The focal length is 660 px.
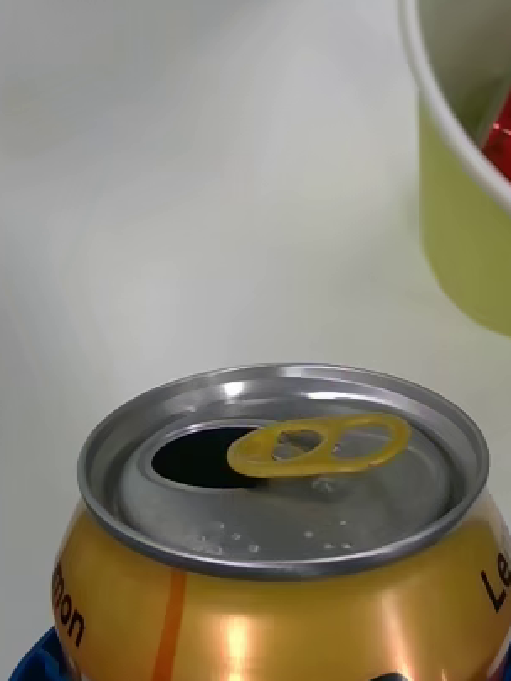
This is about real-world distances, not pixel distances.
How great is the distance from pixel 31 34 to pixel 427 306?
1.179 feet

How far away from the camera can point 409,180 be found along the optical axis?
44.7 centimetres

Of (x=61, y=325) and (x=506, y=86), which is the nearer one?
(x=506, y=86)

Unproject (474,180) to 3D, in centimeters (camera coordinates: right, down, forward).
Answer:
(7.2, -5.2, 21.7)

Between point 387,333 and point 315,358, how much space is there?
0.164 feet

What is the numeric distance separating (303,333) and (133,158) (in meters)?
0.178

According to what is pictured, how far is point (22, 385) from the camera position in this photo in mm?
462

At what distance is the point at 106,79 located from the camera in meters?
0.502

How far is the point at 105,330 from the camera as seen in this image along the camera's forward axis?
463 mm

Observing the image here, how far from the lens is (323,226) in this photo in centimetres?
45.2

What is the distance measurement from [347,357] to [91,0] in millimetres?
331

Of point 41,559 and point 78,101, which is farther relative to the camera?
point 78,101

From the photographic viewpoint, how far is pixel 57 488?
17.43 inches

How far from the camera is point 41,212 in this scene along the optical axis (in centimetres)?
48.9

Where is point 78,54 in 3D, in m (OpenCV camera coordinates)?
(-0.130, -0.210, 0.509)

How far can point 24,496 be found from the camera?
1.456ft

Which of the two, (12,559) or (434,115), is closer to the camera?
(434,115)
